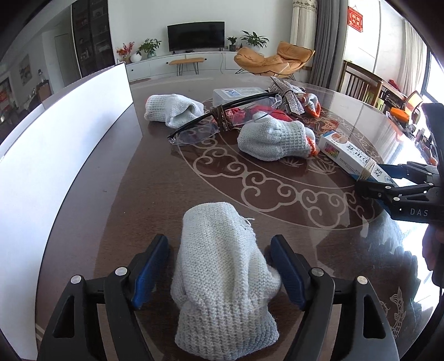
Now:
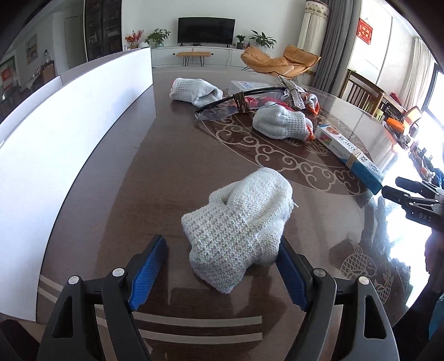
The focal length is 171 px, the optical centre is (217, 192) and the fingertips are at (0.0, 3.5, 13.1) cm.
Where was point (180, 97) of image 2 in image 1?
[156, 118]
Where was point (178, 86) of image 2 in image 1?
[152, 105]
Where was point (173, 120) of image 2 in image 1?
[150, 146]
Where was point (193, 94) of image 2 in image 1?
[167, 114]
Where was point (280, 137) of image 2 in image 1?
[275, 158]
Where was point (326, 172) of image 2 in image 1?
[334, 198]
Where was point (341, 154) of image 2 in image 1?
[351, 169]
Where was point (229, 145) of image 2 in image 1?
[208, 178]
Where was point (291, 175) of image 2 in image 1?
[288, 214]
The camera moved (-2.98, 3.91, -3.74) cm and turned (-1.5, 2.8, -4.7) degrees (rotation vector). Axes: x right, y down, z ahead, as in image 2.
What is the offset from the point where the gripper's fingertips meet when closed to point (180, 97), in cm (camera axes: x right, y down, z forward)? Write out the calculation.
Match in image 1: (156, 118)
Lens distortion: large, but it has little effect on this depth
Without the rotation = (156, 118) rotated by (1.5, -2.8, 4.7) degrees = (152, 106)
Disparity in x = 152 - 180 = -28 px
Pixels from centre = 152 - 217 = -65 px
Depth = (focal length * move right - pixels from centre * move ahead) / disparity = (171 * (-2.98) - (-65) * (-3.74)) / (-28) = (-509.58 - 243.1) / (-28) = -752.68 / (-28) = 26.9 cm
Right of the camera ~ -6.7 cm
Down from the camera ~ -17.2 cm
Offset = (right, down, depth) - fingertips = (-6.7, -17.2, 26.9) - (0.0, 3.5, 13.1) = (-6.7, -20.7, 13.8) cm
Between the fingers? no
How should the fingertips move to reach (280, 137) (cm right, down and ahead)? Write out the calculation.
Match in image 1: (275, 158)
Lens distortion: too large to triangulate
Depth ~ 21.4 cm
Right of the camera ~ 8.6 cm
Down from the camera ~ -7.6 cm
Offset = (right, down, depth) - fingertips = (8.6, -7.6, 21.4) - (0.0, 3.5, 13.1) = (8.6, -11.1, 8.3) cm
Between the fingers? no
